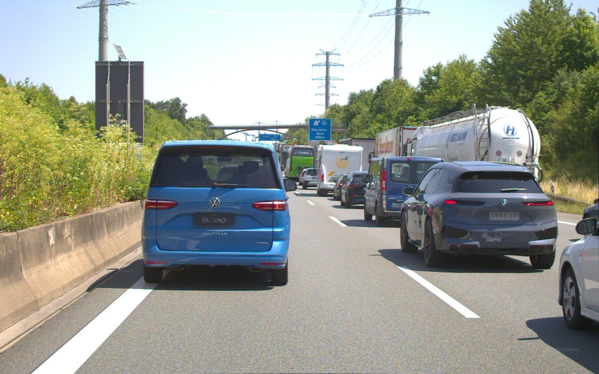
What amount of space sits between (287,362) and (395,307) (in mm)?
3695

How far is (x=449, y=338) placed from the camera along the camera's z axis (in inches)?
383

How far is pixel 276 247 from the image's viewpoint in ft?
43.0

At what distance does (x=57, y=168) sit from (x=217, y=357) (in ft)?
20.1

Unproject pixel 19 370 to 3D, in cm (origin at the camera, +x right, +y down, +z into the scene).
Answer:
(-208, 139, 800)

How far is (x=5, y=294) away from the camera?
10.4 metres

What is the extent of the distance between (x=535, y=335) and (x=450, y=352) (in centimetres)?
140

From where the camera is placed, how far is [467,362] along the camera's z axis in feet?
27.9

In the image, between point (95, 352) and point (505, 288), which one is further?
point (505, 288)

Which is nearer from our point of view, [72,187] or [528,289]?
[528,289]

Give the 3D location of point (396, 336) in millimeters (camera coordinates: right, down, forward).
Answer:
(923, 1420, 9937)

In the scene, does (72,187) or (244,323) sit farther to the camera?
(72,187)

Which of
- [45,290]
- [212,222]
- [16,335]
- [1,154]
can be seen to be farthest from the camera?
[212,222]

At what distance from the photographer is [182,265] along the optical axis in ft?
42.7

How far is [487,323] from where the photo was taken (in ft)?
35.3

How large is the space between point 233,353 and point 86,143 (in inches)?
268

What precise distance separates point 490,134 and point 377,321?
25.7 meters

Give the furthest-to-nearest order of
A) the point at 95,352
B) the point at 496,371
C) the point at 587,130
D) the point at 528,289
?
the point at 587,130 → the point at 528,289 → the point at 95,352 → the point at 496,371

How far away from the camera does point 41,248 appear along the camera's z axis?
40.4 ft

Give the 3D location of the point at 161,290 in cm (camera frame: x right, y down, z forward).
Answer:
(-168, 132, 1327)

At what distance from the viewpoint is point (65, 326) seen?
10.1 metres

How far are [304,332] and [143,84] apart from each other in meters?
18.6

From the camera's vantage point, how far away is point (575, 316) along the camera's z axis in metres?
10.7
